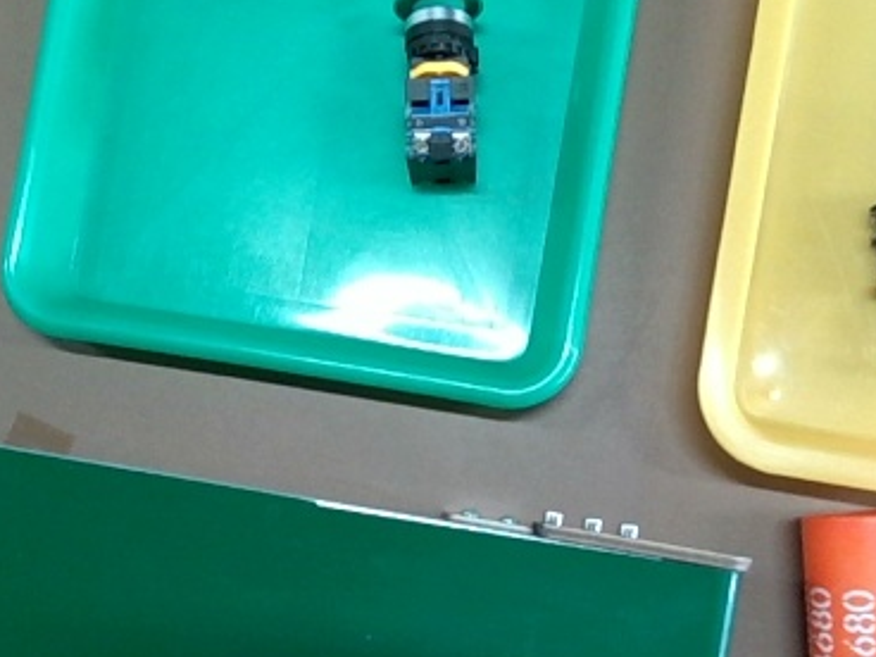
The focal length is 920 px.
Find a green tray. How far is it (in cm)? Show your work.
Position in the image: (217, 205)
Endpoints: (42, 64), (610, 155)
Span in the image = sqrt((610 - 42)^2 + (155 - 64)^2) = 575 px
Physical span ≈ 25.0 cm
Distance from the camera = focal length * physical span / span in the image = 920 * 25.0 / 575 = 40.0 cm
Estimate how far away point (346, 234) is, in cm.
41.4
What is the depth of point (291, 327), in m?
0.41
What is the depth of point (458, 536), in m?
0.34
